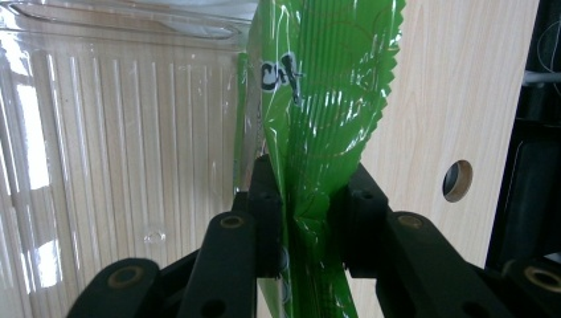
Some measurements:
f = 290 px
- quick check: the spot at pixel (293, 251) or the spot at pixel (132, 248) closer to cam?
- The spot at pixel (293, 251)
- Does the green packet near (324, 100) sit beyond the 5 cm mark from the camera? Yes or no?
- Yes
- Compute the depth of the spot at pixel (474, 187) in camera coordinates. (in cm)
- 33.2 cm
